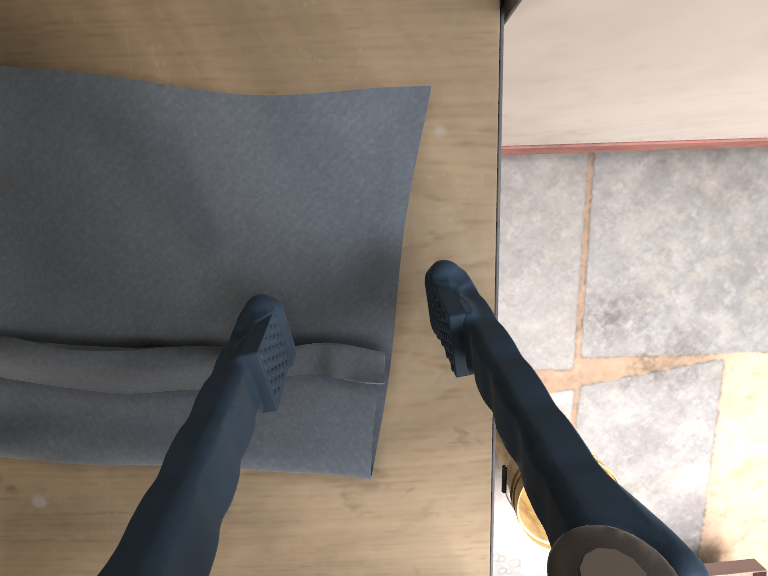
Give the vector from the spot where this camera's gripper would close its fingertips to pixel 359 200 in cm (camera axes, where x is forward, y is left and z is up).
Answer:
(3.3, 0.2, 5.4)

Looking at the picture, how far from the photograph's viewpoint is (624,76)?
478 mm

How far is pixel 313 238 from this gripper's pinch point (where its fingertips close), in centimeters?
5.7

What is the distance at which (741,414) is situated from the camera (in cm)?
137.3

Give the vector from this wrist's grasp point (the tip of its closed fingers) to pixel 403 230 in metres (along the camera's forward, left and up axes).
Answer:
(0.036, -0.020, 0.040)

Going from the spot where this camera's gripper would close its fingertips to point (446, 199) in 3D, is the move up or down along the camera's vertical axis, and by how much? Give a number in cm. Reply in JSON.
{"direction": "up", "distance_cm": 5.5}

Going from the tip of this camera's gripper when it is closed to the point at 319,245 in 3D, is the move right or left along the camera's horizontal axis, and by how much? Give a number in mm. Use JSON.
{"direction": "left", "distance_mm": 22}

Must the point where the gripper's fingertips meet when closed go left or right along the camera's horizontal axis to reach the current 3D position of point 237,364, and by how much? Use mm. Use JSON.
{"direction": "left", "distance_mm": 37}

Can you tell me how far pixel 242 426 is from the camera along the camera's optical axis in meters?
0.127

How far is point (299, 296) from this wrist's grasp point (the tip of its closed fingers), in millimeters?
53

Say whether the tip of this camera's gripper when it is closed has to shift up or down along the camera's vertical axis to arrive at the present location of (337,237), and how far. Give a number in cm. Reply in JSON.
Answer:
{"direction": "up", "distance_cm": 3.6}

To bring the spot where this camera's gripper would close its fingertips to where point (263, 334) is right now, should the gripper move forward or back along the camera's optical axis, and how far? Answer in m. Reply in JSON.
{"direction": "back", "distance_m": 0.028}

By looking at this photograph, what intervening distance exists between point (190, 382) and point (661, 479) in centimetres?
168.4

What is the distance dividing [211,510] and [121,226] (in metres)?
0.162

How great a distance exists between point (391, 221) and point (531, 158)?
44.45 inches

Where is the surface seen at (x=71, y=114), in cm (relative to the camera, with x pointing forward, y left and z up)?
(19.9, 14.7, 8.2)

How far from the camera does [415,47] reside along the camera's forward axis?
197mm

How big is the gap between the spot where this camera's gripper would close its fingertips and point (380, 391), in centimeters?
6.9

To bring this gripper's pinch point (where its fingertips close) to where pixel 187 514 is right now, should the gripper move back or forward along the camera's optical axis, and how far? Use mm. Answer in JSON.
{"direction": "back", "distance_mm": 86}

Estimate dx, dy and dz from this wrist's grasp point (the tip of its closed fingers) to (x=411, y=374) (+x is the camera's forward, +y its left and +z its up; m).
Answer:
(0.052, -0.025, -0.036)
